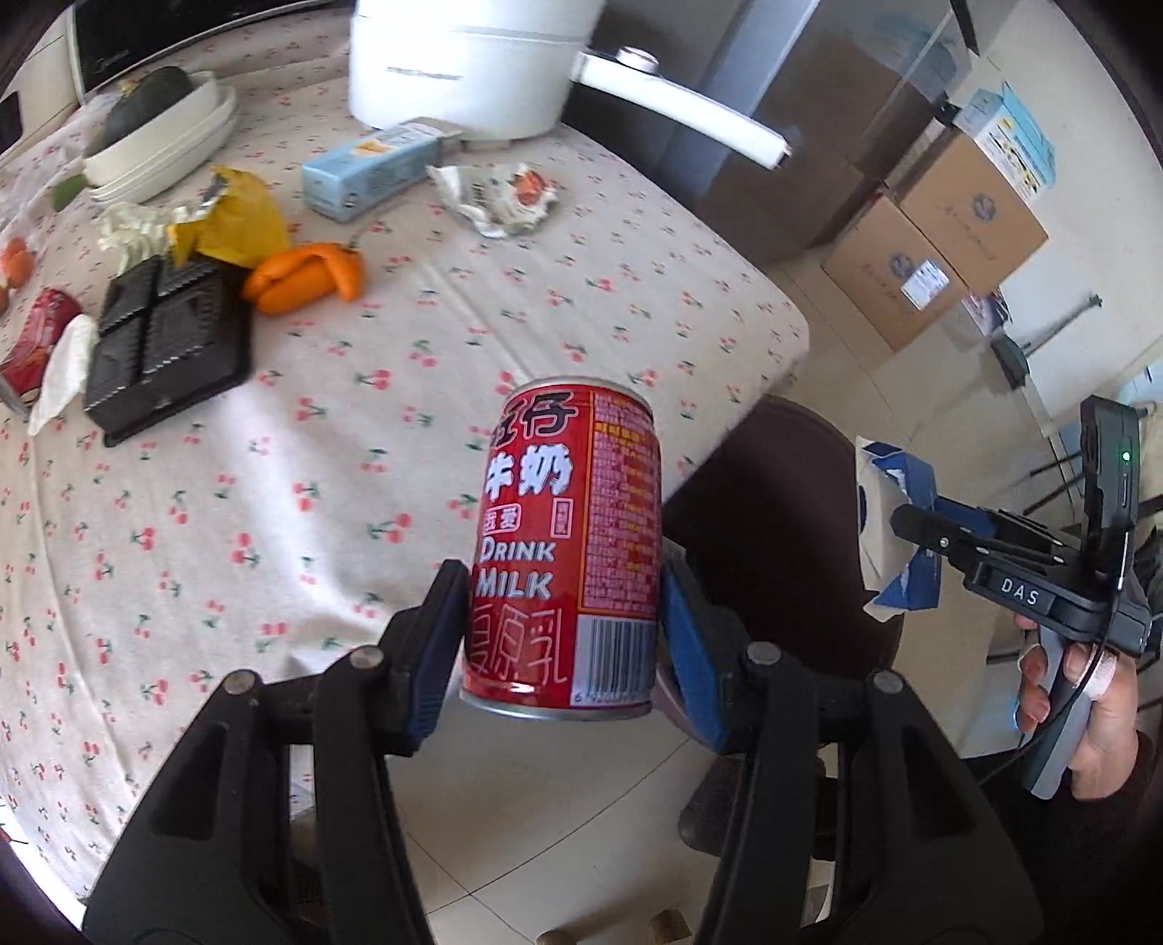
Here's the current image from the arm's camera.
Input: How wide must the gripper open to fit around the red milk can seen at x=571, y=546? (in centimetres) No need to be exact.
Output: roughly 4cm
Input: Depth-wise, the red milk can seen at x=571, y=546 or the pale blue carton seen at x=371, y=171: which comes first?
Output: the red milk can
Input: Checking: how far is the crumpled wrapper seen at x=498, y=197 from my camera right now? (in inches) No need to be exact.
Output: roughly 11in
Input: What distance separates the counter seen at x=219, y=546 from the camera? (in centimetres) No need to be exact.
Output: roughly 16cm
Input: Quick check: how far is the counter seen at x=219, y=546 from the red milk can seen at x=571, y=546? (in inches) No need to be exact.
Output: roughly 7in
